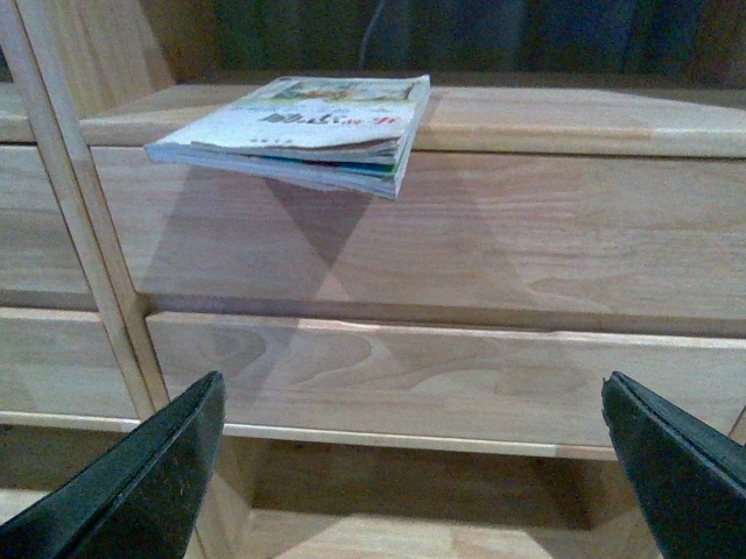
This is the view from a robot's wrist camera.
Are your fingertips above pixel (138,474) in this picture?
Yes.
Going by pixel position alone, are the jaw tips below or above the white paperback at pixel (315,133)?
The jaw tips appear below the white paperback at pixel (315,133) in the image.
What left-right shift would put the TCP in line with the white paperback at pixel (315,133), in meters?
The side offset from the fingertips to the white paperback at pixel (315,133) works out to 0.04 meters to the left.
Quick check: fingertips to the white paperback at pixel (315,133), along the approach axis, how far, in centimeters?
Along the tool axis, the white paperback at pixel (315,133) sits beyond the tool tip by 19 centimeters.
